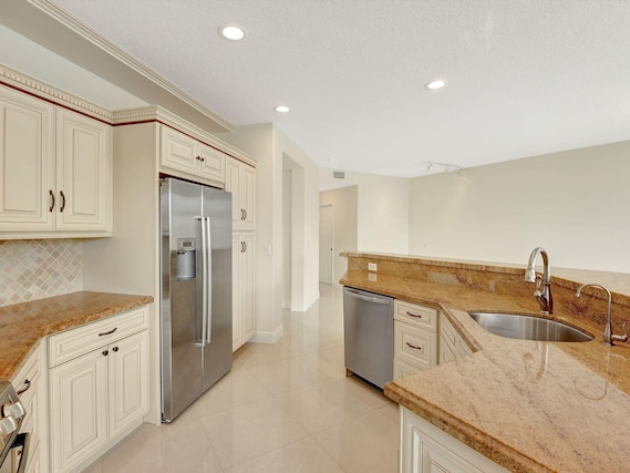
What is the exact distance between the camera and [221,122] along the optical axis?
3456mm

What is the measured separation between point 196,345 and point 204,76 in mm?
2217

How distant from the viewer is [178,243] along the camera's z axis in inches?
83.2

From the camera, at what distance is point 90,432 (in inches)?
64.4

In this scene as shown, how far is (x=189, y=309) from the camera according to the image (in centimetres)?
222

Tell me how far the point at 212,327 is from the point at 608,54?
3760 mm

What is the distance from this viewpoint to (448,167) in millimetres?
6071

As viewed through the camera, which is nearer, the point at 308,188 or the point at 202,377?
the point at 202,377

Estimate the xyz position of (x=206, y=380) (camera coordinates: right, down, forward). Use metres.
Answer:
(-0.90, 1.19, 2.42)

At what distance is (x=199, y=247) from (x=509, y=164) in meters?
5.86

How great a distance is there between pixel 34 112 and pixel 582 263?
6.78 m

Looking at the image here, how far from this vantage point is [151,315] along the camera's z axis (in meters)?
2.02

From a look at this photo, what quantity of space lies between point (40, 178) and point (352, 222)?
562 centimetres

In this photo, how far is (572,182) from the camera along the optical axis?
4700mm

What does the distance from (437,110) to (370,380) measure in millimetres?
2873

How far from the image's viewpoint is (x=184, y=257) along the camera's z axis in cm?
220

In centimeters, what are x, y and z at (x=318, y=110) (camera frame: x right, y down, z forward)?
(4, -138, 316)

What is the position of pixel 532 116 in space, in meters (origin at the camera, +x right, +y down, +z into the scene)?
(2.57, -1.42, 3.35)

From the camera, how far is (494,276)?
2170 millimetres

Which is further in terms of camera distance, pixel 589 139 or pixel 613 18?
pixel 589 139

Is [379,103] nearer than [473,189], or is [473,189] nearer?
[379,103]

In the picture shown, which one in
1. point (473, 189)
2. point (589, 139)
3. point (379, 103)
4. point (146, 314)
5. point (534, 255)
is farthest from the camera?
point (473, 189)

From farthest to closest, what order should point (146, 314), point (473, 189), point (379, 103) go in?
1. point (473, 189)
2. point (379, 103)
3. point (146, 314)
